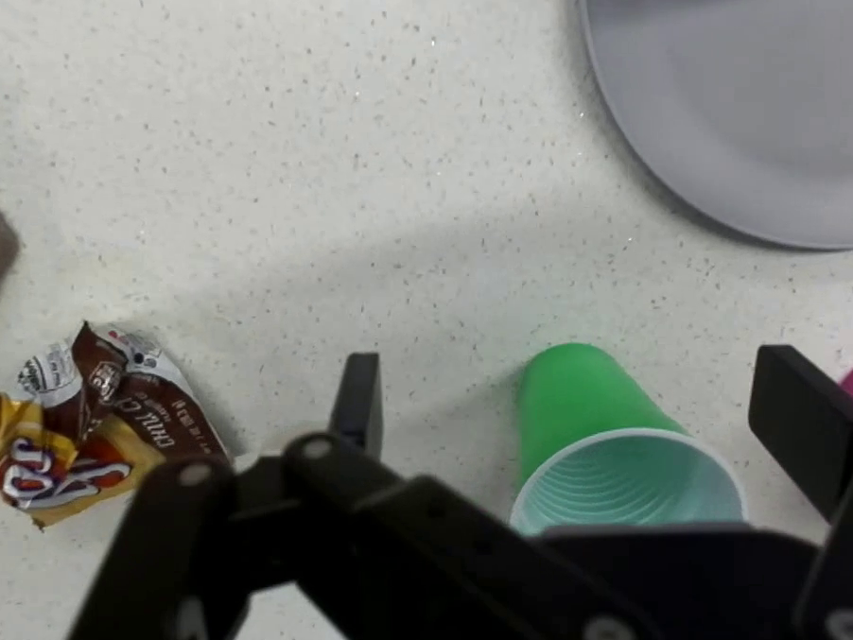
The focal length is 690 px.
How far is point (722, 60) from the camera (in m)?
0.32
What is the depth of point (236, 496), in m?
0.11
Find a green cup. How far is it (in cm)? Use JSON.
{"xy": [614, 465], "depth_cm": 32.3}
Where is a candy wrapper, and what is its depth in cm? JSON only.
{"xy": [96, 411], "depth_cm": 32.6}
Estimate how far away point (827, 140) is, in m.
0.33
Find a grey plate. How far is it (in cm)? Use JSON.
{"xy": [820, 87], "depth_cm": 32.0}
